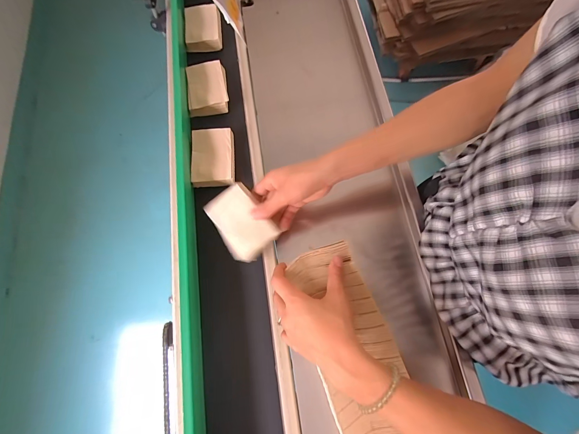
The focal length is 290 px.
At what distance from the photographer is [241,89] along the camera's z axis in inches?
24.20

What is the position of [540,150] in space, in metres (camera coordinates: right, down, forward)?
(0.181, -0.048, 0.210)

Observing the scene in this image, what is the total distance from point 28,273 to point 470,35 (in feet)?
7.814

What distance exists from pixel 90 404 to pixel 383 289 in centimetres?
178.0

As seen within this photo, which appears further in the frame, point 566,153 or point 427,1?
point 427,1

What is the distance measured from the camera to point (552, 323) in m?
0.198

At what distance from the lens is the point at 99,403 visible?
5.122 feet

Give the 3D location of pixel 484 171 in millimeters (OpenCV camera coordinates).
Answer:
(170, -40, 253)

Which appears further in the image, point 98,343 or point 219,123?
point 98,343

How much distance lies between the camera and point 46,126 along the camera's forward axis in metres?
1.185

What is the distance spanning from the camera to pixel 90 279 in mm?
1605

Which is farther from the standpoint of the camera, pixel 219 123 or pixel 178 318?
pixel 219 123

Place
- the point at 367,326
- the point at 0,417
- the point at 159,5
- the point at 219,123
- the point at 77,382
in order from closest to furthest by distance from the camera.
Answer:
1. the point at 367,326
2. the point at 219,123
3. the point at 159,5
4. the point at 0,417
5. the point at 77,382

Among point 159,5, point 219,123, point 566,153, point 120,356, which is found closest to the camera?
point 566,153

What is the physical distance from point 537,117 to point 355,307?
0.270m

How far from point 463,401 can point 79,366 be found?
1916 millimetres

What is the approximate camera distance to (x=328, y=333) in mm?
303

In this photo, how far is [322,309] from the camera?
12.82 inches

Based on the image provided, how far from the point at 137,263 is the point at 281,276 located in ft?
5.568

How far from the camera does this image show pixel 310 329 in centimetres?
31.5

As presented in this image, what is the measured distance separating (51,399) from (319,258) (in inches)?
70.81

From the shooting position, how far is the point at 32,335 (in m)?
1.416

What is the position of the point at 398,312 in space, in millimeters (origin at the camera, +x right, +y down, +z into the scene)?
(209, 185, 556)
